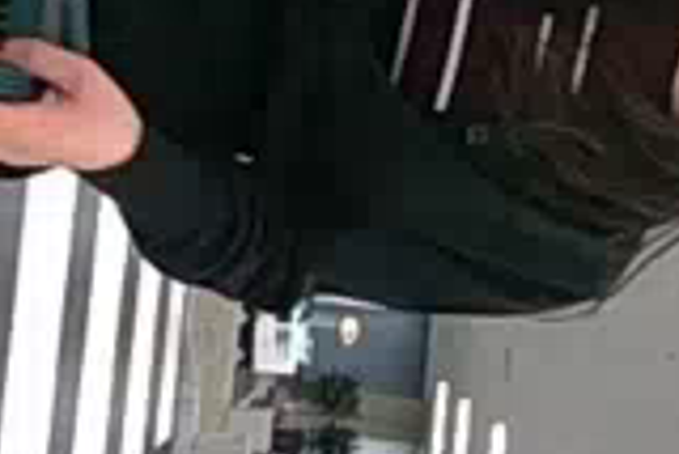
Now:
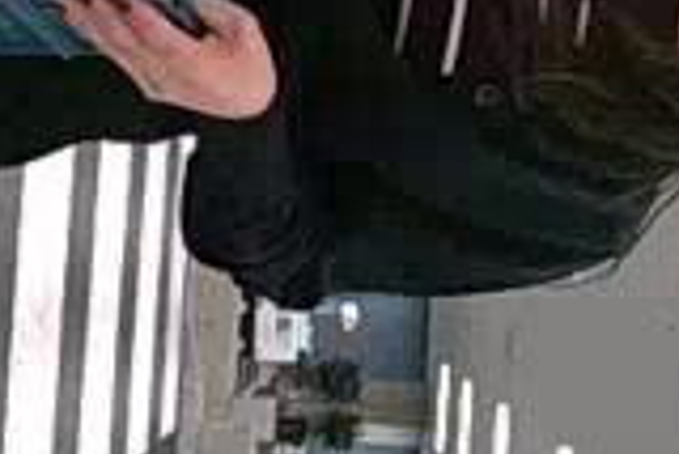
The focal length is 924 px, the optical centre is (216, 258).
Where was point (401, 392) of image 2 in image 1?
[398, 408]
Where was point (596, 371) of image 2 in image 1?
[593, 394]
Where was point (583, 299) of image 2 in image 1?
[583, 322]
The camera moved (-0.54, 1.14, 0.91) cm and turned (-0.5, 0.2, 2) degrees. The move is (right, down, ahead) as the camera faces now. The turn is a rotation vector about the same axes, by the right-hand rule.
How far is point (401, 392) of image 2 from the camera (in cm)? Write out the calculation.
Same point in image 1: (398, 408)
Lens distortion: small
With the camera's turn undone = (398, 408) rotated by (0.5, -0.2, -2) degrees = (399, 393)
Disparity in x = 399 − 401 = -2 px, too small to triangulate
Depth by eye ≈ 1406.4 cm
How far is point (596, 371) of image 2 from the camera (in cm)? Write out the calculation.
Same point in image 1: (593, 394)
Lens distortion: small
With the camera's turn undone = (593, 394) rotated by (0.5, -0.2, -2) degrees = (593, 372)
Disparity in x = 593 − 596 = -3 px, too small to triangulate
Depth by eye ≈ 567.5 cm
